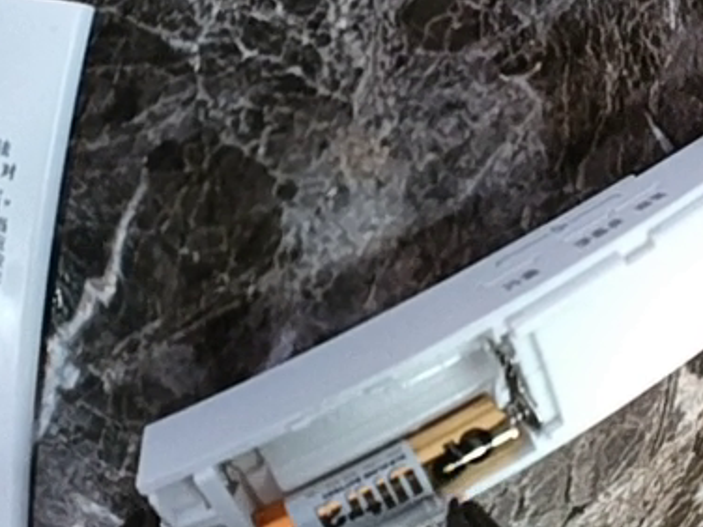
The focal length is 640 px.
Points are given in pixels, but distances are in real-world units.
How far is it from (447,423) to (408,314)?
0.060ft

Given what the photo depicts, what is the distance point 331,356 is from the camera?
0.100m

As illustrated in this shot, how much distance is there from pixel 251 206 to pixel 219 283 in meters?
0.014

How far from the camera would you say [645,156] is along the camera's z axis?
0.387 feet

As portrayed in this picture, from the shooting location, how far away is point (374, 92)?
106 millimetres

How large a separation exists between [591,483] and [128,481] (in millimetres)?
96

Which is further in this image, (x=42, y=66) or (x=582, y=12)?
(x=582, y=12)

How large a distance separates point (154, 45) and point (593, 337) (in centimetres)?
8.4

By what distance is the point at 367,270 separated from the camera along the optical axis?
0.111 metres

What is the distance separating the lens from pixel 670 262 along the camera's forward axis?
96mm

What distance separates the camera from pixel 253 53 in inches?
3.96

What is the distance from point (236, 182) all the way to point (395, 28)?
0.038 meters

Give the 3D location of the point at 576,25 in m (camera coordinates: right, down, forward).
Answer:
(0.043, -0.044, 0.110)

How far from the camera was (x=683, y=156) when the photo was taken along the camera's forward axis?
0.109m

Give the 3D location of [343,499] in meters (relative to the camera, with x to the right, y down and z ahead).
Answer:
(-0.001, 0.036, 0.093)

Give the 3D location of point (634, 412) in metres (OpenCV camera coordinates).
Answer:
(0.062, 0.033, 0.129)

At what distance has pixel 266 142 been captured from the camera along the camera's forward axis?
4.08 inches

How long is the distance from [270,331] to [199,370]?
14mm

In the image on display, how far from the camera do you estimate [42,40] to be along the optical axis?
88mm
